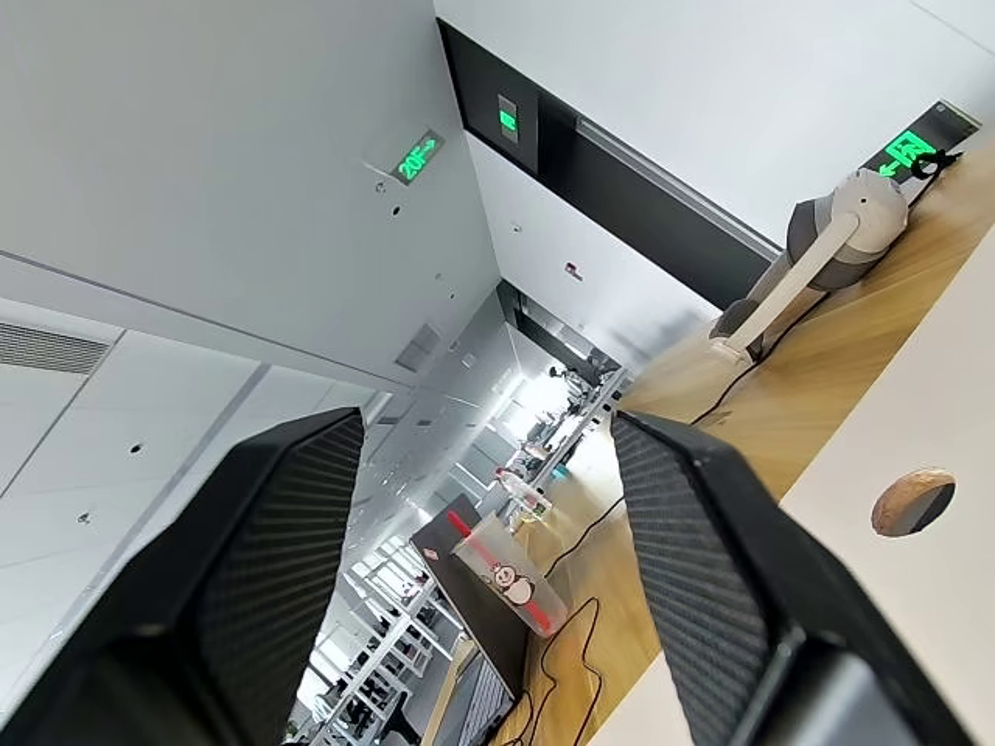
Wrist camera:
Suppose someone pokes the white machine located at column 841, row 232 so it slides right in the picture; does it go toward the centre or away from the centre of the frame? away from the centre
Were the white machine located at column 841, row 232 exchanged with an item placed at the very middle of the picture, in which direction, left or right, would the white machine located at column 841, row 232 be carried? left
